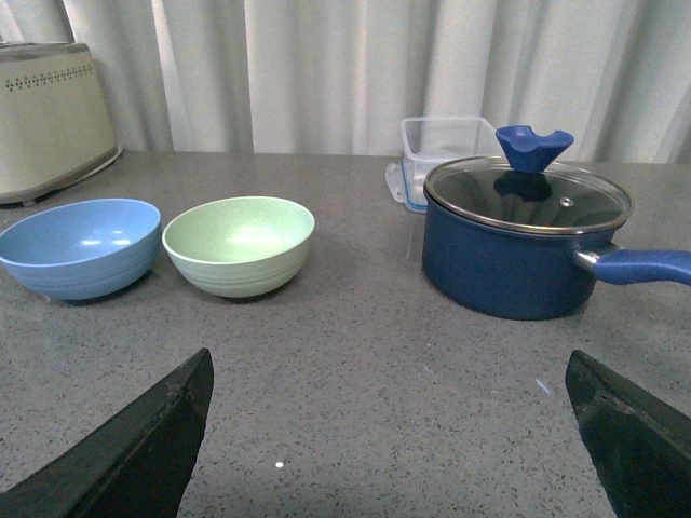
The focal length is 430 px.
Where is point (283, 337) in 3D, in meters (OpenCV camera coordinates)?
(-0.049, 0.057, 0.338)

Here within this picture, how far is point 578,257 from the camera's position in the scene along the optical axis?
0.31m

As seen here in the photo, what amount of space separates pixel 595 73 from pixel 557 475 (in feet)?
2.11

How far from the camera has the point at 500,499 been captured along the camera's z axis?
0.23 m

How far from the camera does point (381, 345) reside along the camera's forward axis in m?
0.33

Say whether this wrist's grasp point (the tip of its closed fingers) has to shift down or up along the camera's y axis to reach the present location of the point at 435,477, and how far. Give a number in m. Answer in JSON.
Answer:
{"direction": "down", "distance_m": 0.095}

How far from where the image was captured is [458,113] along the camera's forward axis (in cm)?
69.5

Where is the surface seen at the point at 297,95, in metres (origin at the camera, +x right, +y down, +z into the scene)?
(-0.082, -0.286, 0.726)

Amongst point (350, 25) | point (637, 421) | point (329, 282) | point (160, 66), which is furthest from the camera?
point (160, 66)

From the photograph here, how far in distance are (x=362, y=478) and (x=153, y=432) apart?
190 mm

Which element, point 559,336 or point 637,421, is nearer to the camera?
point 637,421

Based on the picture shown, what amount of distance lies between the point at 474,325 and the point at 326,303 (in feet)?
0.41

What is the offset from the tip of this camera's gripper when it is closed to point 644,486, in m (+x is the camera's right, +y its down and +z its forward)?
(0.046, 0.018, -0.023)

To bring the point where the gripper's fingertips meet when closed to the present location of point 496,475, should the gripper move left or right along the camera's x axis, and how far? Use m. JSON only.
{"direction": "right", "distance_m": 0.075}

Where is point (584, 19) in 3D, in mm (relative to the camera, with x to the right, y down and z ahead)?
(346, -354, 617)

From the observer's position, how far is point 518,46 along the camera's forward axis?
668mm

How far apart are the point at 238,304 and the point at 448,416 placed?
199 millimetres

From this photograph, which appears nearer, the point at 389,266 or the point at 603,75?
the point at 389,266

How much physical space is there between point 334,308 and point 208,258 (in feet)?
0.45

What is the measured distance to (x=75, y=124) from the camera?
63.2 centimetres

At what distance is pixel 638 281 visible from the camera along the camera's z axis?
28.1cm

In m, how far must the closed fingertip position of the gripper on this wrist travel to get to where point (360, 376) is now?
0.21

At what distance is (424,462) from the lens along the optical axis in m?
0.24

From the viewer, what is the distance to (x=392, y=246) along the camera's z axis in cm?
46.7

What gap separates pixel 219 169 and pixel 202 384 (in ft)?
2.13

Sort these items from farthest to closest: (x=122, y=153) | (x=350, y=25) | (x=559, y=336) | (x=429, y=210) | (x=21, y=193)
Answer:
1. (x=122, y=153)
2. (x=350, y=25)
3. (x=21, y=193)
4. (x=429, y=210)
5. (x=559, y=336)

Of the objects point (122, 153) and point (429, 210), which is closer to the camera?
point (429, 210)
